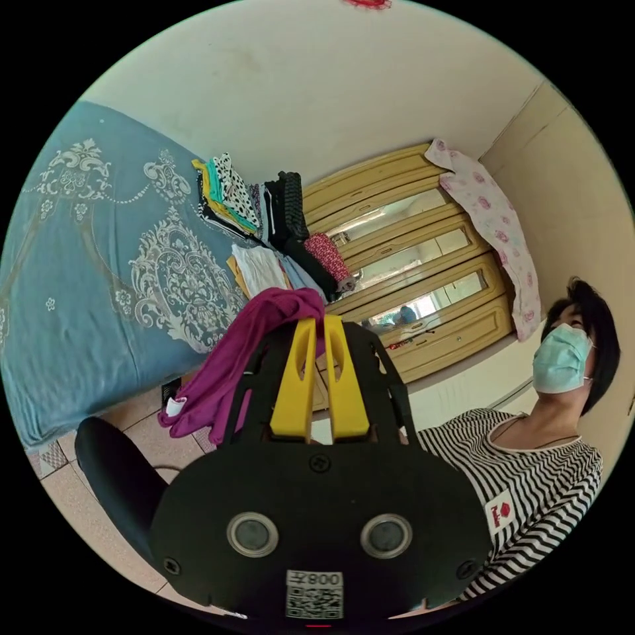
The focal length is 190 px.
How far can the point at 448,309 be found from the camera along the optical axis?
1.244 m

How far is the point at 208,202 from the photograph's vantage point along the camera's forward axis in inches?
22.61

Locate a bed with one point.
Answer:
(79,278)

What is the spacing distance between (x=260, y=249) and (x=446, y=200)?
142.7 cm

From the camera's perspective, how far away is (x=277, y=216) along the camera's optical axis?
0.930 m

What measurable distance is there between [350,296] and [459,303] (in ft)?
2.896

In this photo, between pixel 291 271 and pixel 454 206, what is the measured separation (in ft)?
4.485

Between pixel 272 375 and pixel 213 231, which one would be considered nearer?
pixel 272 375

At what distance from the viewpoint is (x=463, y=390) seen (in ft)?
4.050

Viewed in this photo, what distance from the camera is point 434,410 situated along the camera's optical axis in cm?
133.2

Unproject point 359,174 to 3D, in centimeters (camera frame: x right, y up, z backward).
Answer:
(31.7, 115.8, -116.1)

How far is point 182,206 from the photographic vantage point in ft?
1.567

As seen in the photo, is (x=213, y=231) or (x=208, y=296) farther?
(x=213, y=231)

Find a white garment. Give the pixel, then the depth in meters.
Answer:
[260,268], 0.780 meters

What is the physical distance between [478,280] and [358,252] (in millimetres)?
1023

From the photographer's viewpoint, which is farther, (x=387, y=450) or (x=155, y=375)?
(x=155, y=375)

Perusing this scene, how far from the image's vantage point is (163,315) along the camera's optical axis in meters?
0.333

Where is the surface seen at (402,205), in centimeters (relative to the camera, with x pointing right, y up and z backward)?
(63.6, 89.0, -116.6)

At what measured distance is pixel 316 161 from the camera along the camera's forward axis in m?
1.059
